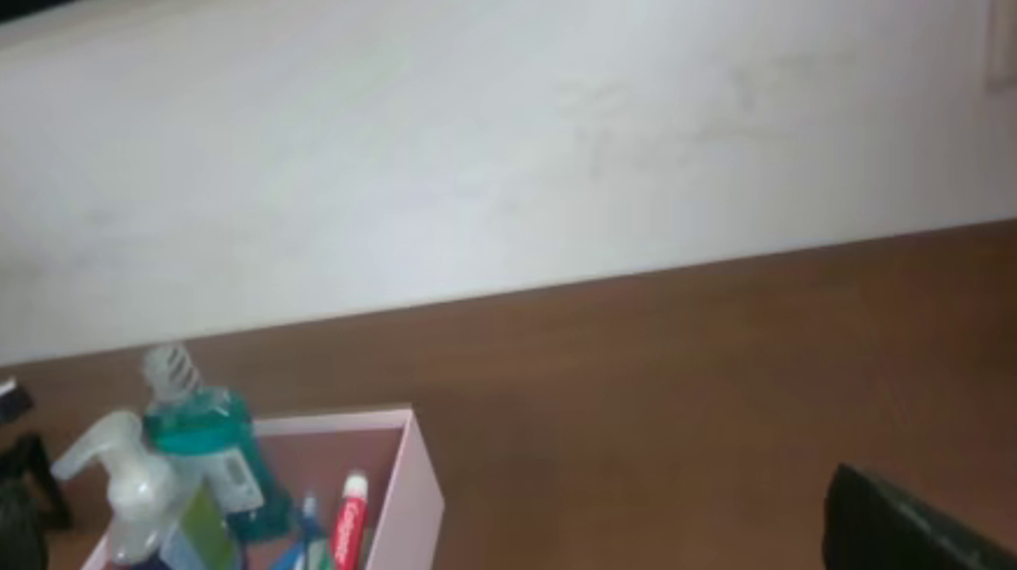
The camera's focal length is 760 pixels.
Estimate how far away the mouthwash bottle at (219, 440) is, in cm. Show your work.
Physical span ≈ 5.8 cm
Edge pixels: (187, 470), (248, 414)
Apparent span = √((248 − 187)² + (470 − 414)²) = 83 px
Depth = focal length × physical span ÷ apparent span = 760 × 5.8 ÷ 83 = 53.1 cm
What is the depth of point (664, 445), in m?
0.552
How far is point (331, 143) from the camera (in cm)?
75.4
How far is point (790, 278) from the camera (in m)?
0.688
